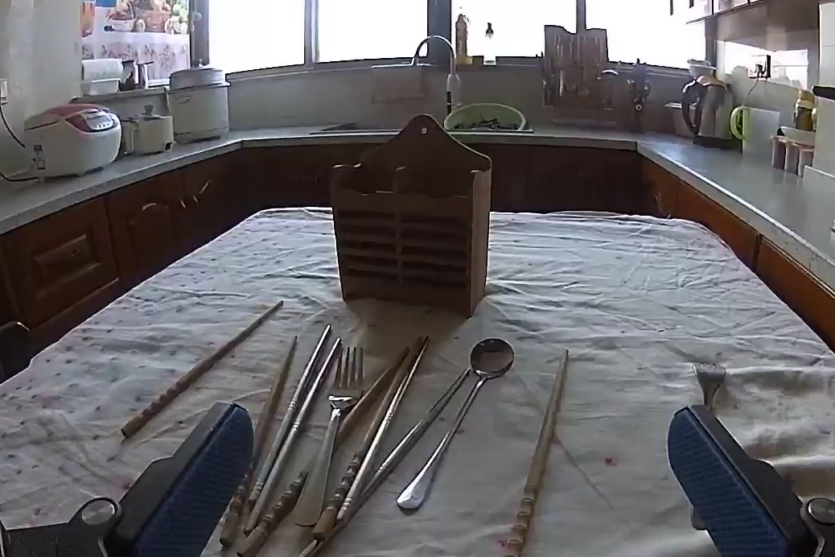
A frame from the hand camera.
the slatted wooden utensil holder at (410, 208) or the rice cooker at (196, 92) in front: the slatted wooden utensil holder
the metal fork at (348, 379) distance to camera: 37.0 cm
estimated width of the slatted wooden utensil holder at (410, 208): 15.5 cm
